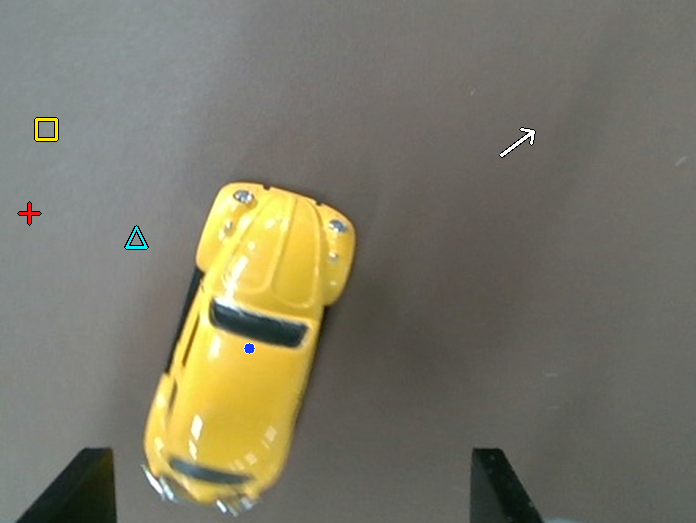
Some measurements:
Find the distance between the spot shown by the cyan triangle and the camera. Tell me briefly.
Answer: Maybe 0.198 m.
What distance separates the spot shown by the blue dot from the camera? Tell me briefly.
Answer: About 0.176 m from the camera.
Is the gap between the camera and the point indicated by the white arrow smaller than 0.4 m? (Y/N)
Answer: Y.
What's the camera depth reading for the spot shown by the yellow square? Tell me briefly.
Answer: The camera is 0.187 m from the spot shown by the yellow square.
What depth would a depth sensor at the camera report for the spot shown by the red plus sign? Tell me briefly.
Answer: Around 0.192 m.
